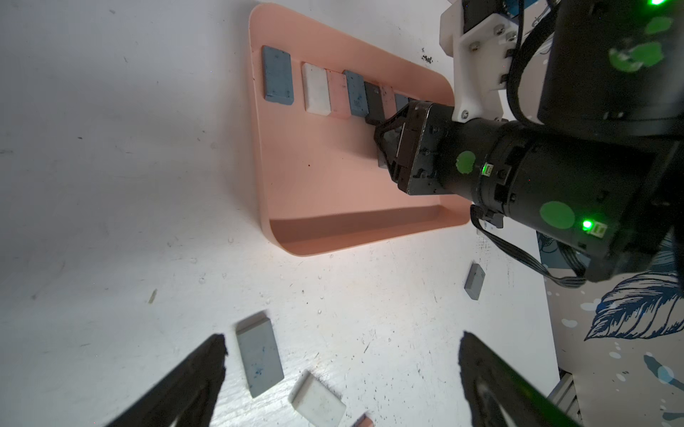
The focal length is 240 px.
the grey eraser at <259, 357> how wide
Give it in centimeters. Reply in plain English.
The grey eraser at <259, 357> is roughly 2.6 centimeters across.
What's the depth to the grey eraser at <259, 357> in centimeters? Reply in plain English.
Looking through the camera, the grey eraser at <259, 357> is about 17.8 centimeters away.
